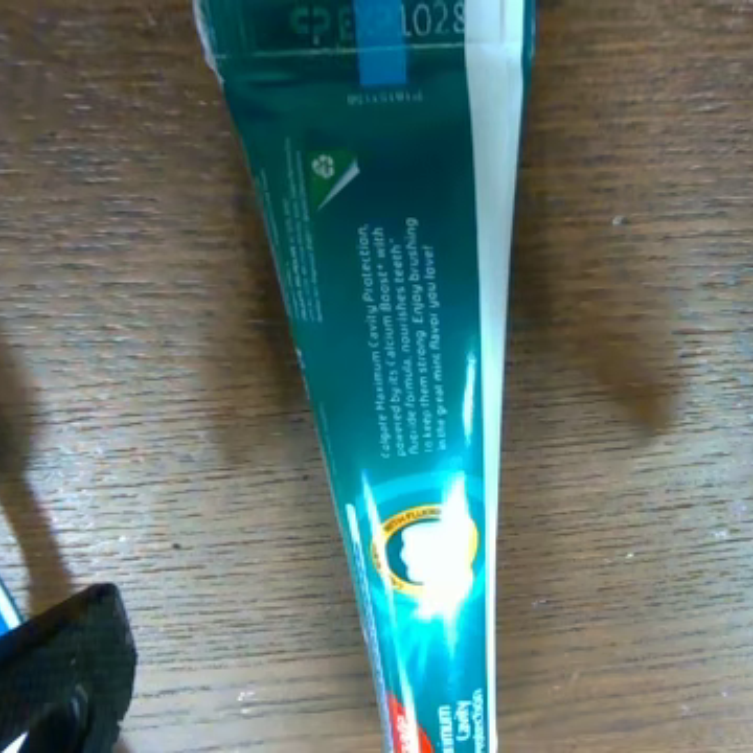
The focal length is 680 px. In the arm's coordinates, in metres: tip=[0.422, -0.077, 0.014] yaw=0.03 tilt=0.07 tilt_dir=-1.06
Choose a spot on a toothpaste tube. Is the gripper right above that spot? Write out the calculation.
Toothpaste tube: pixel (373, 84)
Where the gripper would land: (460, 591)
Gap right in the picture: about -0.009 m
Gap up in the picture: about 0.067 m
Picture right, in the arm's axes = (cos(yaw), sin(yaw)) = (cos(0.03), sin(0.03)) = (1.000, 0.030)
Picture up, in the arm's axes = (-sin(yaw), cos(yaw)) = (-0.030, 1.000)
Move = gap right * picture right + gap up * picture up = -0.009 * (1.000, 0.030) + 0.067 * (-0.030, 1.000) = (-0.011, 0.067) m
Target = tip + move = (0.422, -0.077) + (-0.011, 0.067) = (0.411, -0.010) m
Length of the move = sqrt((-0.011)^2 + 0.067^2) = 0.068 m
Lined up (within 0.02 m)? 0.068 >= 0.02, so no
